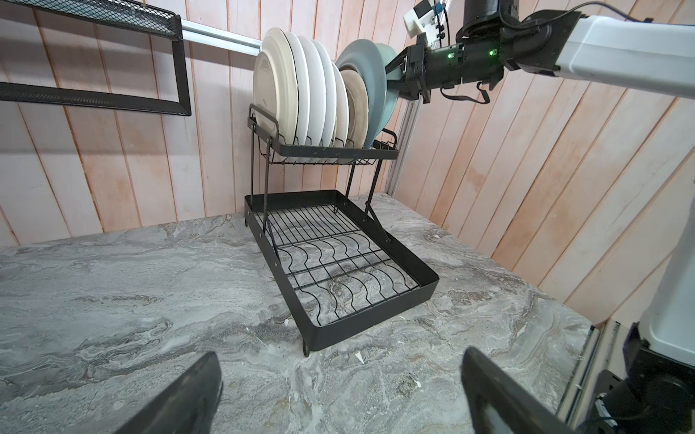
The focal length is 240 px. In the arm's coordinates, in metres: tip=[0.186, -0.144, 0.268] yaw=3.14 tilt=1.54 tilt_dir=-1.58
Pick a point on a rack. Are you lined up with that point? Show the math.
Rack: at (351, 277)
Spot straight below the gripper: below the picture
Gap right in the picture ≈ 0.070 m
Gap up in the picture ≈ 0.361 m
Picture right, in the arm's axes = (cos(yaw), sin(yaw)) = (cos(3.14), sin(3.14)) = (-1.000, 0.002)
Picture up, in the arm's axes = (-sin(yaw), cos(yaw)) = (-0.002, -1.000)
Move = gap right × picture right + gap up × picture up = 0.070 × (-1.000, 0.002) + 0.361 × (-0.002, -1.000) = (-0.071, -0.361) m
Goal = tip + move = (0.186, -0.144) + (-0.071, -0.361) = (0.115, -0.505) m
Distance to move = √((-0.071)² + (-0.361)²) = 0.368 m
Lined up (within 0.02 m)? 0.368 ≥ 0.02, so no
